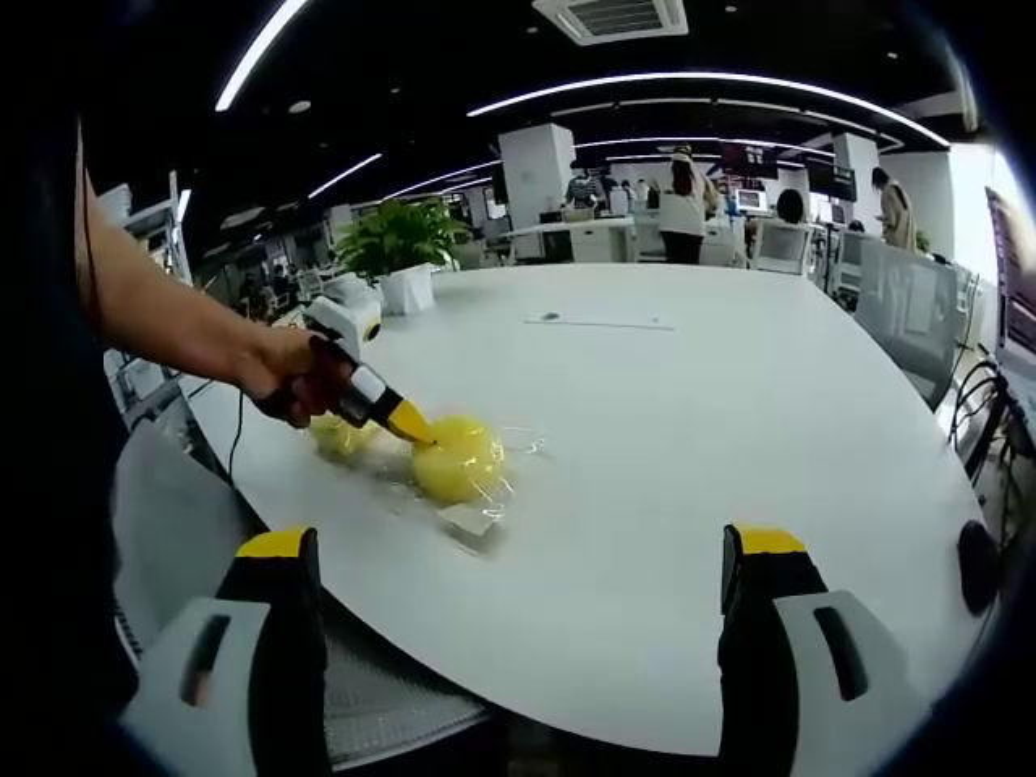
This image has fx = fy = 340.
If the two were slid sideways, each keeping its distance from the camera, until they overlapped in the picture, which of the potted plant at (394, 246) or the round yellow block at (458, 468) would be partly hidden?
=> the potted plant
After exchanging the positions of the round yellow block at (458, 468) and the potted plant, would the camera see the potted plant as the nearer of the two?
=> yes
